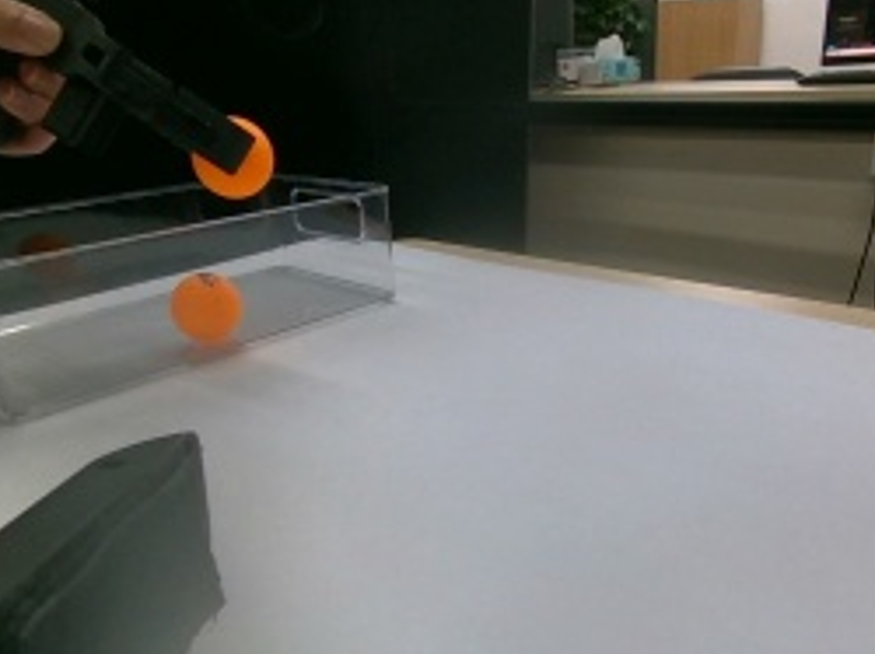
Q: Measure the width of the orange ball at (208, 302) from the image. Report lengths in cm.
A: 3.8 cm.
